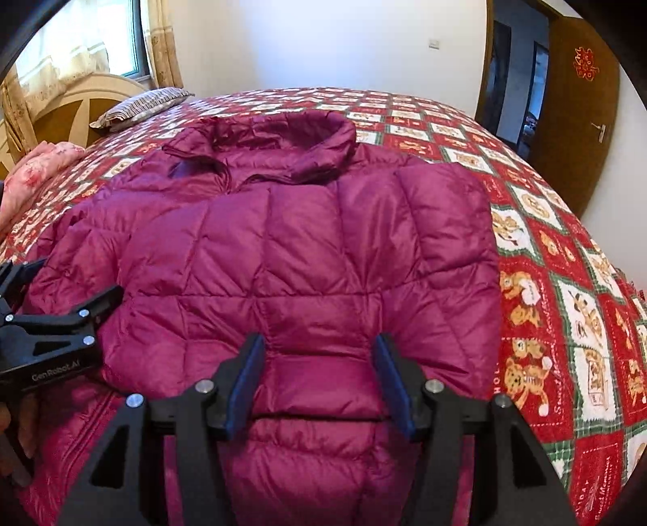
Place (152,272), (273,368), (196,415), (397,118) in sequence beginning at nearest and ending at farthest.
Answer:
(196,415), (273,368), (152,272), (397,118)

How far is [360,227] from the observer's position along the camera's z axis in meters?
0.138

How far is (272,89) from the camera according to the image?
37.79 inches

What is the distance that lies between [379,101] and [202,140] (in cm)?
68.5

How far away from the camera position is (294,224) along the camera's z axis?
14.5 centimetres

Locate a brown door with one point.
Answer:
[574,117]

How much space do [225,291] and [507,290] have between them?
0.610ft

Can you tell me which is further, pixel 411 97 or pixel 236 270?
pixel 411 97

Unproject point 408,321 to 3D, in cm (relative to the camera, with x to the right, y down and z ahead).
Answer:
(4.5, 2.2, 11.4)

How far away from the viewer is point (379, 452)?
0.076 m

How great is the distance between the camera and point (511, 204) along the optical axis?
0.222 m

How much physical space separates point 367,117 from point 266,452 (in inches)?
23.01

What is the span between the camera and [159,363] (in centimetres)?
9.7

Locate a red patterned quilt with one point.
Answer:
(546, 251)

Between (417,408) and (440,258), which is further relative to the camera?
(440,258)

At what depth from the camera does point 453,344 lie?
3.85 inches

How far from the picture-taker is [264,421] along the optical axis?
0.297 feet

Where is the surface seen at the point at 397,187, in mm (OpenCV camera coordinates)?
(55, -60, 154)

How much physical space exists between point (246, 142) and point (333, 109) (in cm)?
36.7
